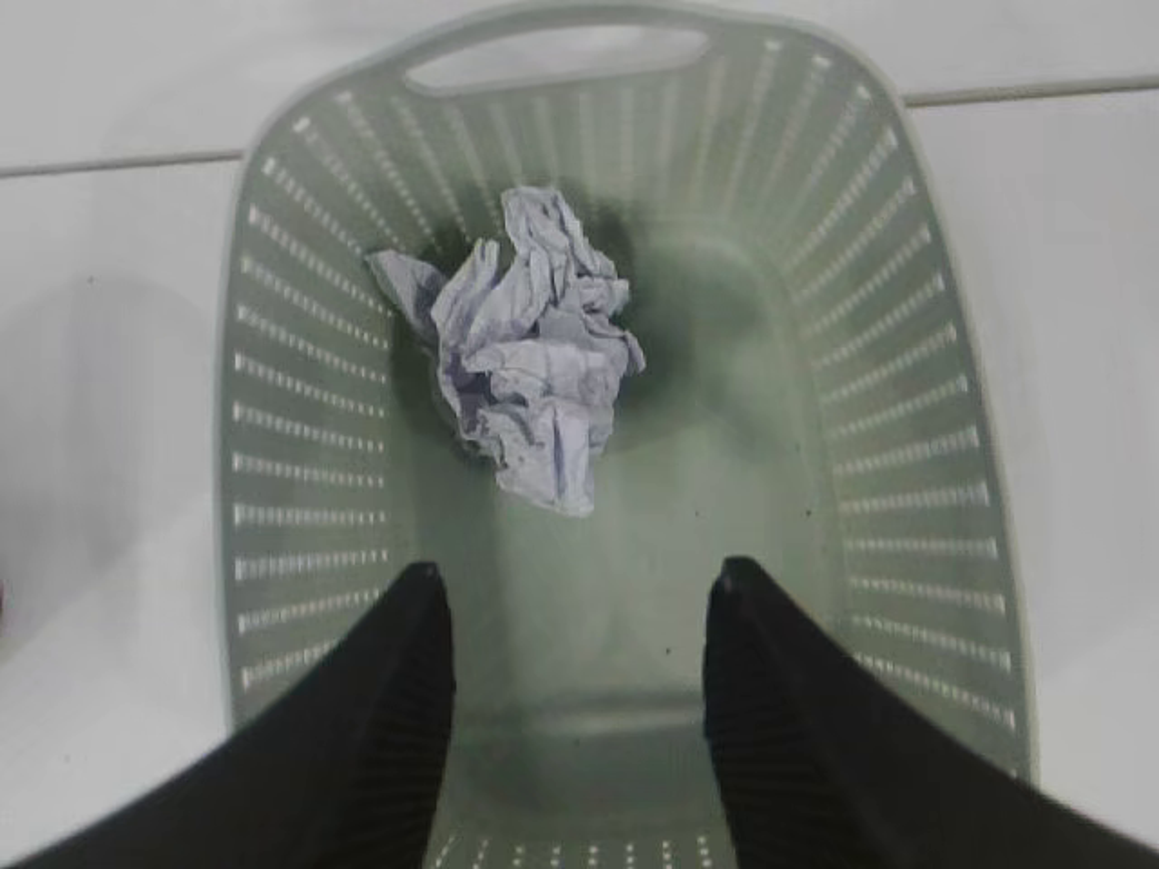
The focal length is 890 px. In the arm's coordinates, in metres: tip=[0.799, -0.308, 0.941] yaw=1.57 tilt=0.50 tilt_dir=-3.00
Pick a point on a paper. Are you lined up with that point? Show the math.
Paper: at (527, 372)
Spot straight below the gripper: (602, 520)
Offset right in the picture ≈ -0.016 m
Offset up in the picture ≈ 0.039 m
Picture right, in the arm's axes = (cos(yaw), sin(yaw)) = (cos(1.57), sin(1.57)) = (0.001, 1.000)
Picture up, in the arm's axes = (-sin(yaw), cos(yaw)) = (-1.000, 0.001)
Move = offset right × picture right + offset up × picture up = -0.016 × (0.001, 1.000) + 0.039 × (-1.000, 0.001) = (-0.039, -0.016) m
Goal = tip + move = (0.799, -0.308) + (-0.039, -0.016) = (0.760, -0.324) m
Length of the move = √((-0.039)² + (-0.016)²) = 0.042 m
Lined up (within 0.02 m)? 0.042 ≥ 0.02, so no
